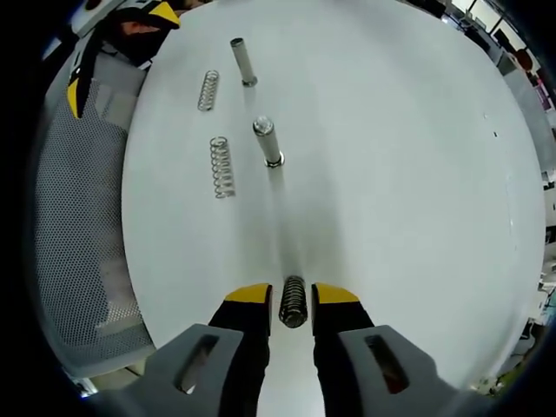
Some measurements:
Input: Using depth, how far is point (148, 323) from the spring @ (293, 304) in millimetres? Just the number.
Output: 194
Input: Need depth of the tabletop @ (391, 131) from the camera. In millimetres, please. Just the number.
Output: 147
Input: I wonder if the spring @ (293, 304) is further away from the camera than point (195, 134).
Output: No
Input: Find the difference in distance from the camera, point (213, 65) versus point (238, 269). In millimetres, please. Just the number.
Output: 30
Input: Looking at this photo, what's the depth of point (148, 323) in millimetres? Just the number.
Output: 139
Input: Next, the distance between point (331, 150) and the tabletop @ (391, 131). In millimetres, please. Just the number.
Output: 69
